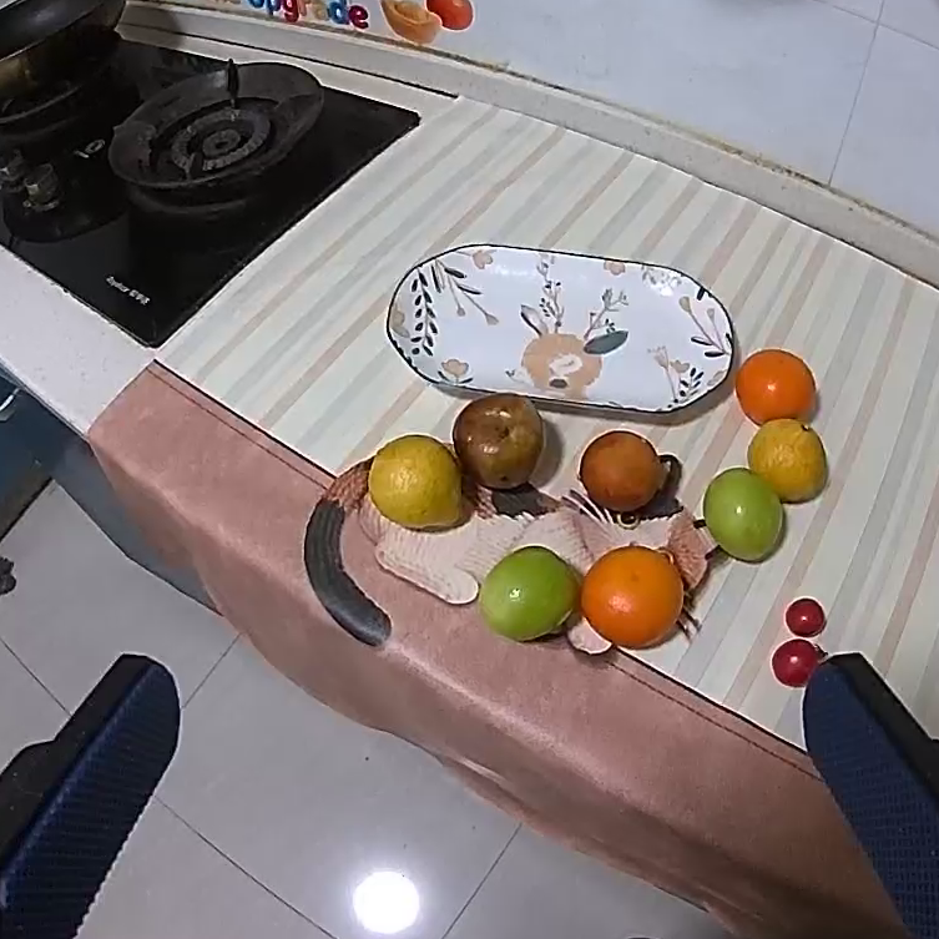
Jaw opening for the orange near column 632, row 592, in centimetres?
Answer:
6.5 centimetres
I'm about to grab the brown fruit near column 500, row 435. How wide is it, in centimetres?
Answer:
6.1 centimetres
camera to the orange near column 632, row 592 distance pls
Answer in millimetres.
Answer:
458 millimetres
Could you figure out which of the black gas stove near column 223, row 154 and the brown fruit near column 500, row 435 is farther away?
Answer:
the black gas stove
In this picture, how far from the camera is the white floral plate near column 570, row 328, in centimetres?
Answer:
62.5 centimetres
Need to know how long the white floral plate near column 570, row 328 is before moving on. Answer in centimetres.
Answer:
28.0 centimetres
